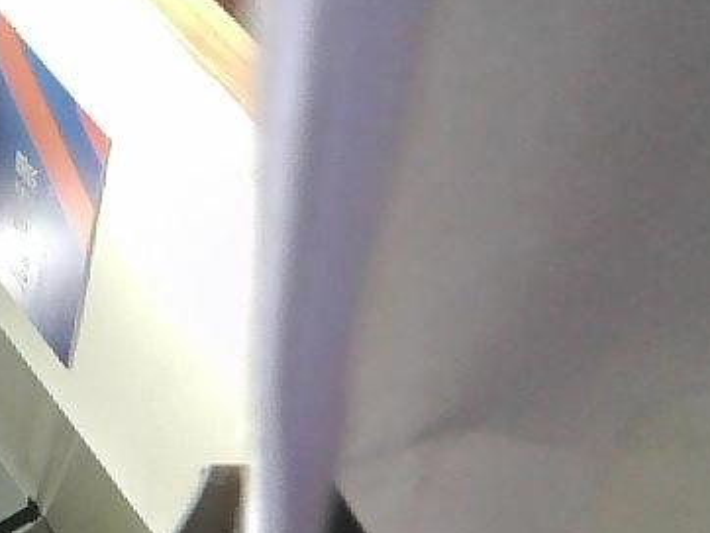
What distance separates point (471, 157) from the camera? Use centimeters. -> 24.7 cm
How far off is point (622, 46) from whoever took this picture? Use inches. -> 10.3 in
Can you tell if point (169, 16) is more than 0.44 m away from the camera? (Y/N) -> Y
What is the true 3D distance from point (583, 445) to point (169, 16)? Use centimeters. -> 87.4 cm
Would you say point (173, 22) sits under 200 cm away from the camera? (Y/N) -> Y
